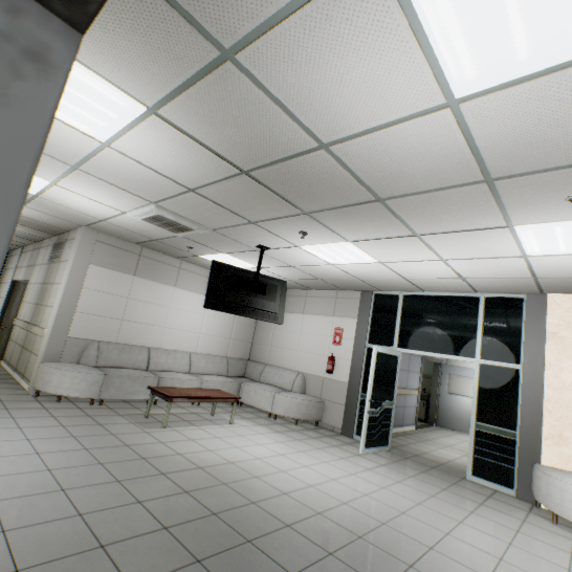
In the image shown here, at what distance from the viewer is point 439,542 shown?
3.35 metres

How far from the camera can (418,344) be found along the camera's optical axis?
683 cm

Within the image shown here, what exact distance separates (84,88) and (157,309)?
593 centimetres

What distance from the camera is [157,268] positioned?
7.98 meters

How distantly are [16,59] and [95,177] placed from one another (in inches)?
172

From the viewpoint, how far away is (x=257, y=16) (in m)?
1.77

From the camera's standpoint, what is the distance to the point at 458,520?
3.95 metres

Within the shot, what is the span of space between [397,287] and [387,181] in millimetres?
4318

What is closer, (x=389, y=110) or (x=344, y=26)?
(x=344, y=26)

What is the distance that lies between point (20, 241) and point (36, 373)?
18.4 feet

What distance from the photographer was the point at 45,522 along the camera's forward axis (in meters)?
2.67

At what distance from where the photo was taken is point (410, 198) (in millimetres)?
3298

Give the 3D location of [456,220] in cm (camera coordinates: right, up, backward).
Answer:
(185, 71, -357)

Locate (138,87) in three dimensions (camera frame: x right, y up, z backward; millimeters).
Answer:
(-1071, 1453, -2493)

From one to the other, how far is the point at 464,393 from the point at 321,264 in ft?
27.3

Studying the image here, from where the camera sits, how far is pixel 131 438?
487cm

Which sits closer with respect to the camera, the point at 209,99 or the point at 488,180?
the point at 209,99

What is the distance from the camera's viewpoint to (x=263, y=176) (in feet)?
11.3

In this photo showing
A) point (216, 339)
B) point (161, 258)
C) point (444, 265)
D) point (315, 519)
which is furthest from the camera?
point (216, 339)

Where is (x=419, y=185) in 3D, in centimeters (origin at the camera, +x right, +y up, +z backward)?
(124, 92, -304)

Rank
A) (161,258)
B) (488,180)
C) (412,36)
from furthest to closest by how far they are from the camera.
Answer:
(161,258) → (488,180) → (412,36)

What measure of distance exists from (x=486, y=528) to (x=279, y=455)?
2.83m

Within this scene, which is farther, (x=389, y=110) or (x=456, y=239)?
(x=456, y=239)
